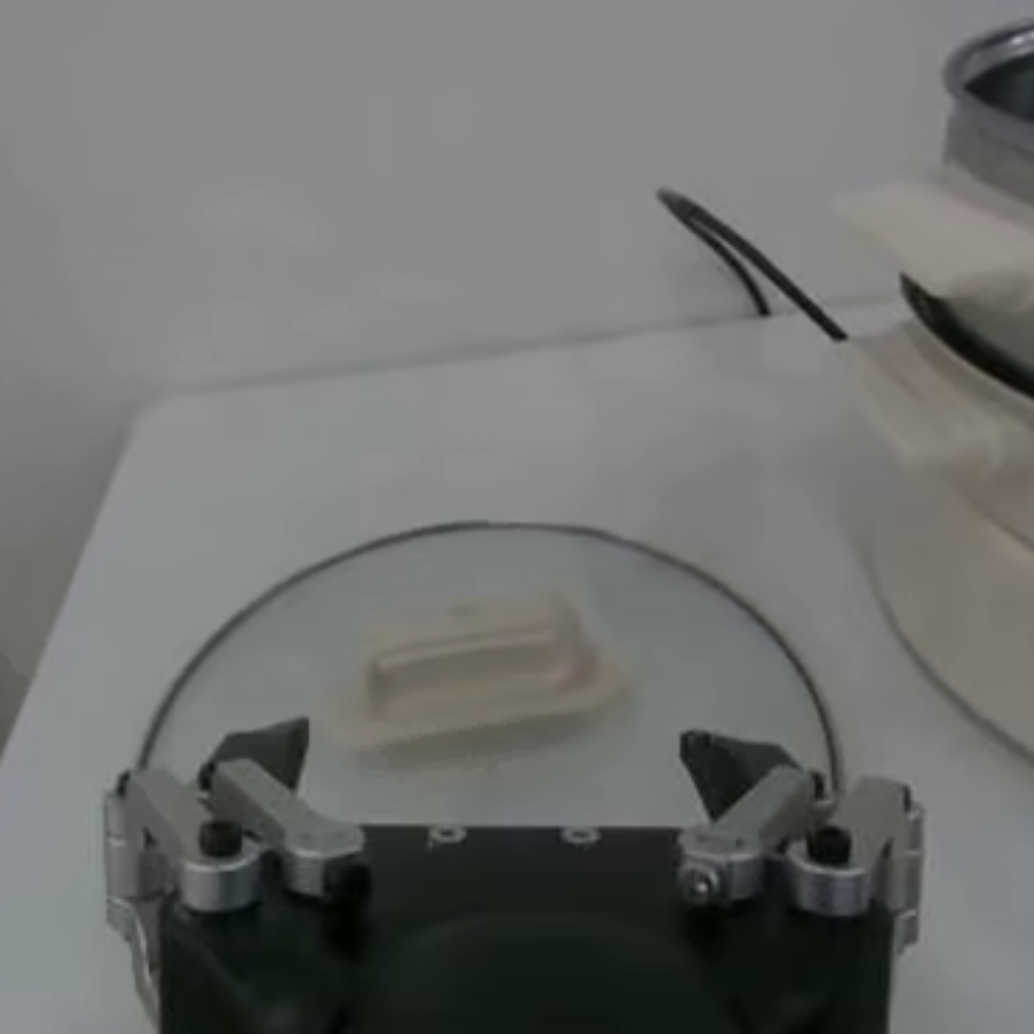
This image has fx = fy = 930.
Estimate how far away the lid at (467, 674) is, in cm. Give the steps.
Actual size ~ 27.3 cm
Edge pixels: (184, 674), (805, 674)
Size in the image = 805 - 184 = 621 px
Depth = focal length * actual size / size in the image = 930 * 27.3 / 621 = 40.9 cm
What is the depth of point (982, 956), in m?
0.293
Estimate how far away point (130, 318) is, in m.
0.617
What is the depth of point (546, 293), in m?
0.635
